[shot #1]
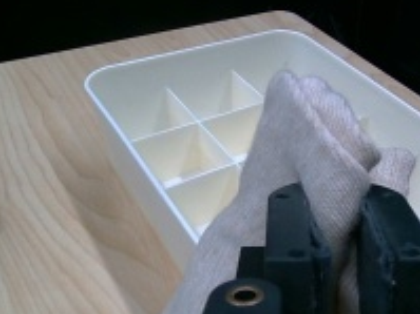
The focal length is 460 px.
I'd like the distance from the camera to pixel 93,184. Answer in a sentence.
The depth is 0.384 m.

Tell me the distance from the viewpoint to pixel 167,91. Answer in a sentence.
I'd estimate 0.399 m.

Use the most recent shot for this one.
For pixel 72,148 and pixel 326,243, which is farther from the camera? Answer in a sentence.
Pixel 72,148 is further.

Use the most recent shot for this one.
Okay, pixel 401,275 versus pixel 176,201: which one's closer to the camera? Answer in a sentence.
The nearer one is pixel 401,275.

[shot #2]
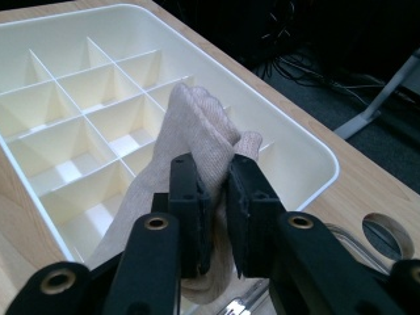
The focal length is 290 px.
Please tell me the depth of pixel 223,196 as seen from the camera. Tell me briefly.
Close to 0.101 m.

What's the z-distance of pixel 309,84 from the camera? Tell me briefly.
Roughly 2.143 m.

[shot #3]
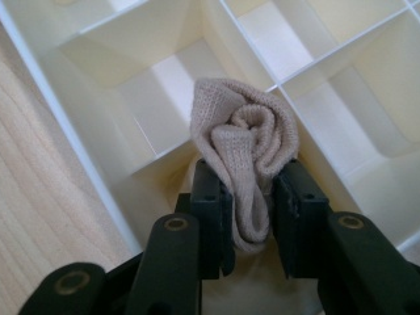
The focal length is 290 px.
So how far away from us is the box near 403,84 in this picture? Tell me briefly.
Roughly 0.134 m.

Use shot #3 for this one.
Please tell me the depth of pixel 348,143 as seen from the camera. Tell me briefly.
Around 0.151 m.

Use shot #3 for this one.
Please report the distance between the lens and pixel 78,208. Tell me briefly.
Close to 0.150 m.

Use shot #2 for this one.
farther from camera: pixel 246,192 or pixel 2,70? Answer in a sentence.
The more distant is pixel 2,70.

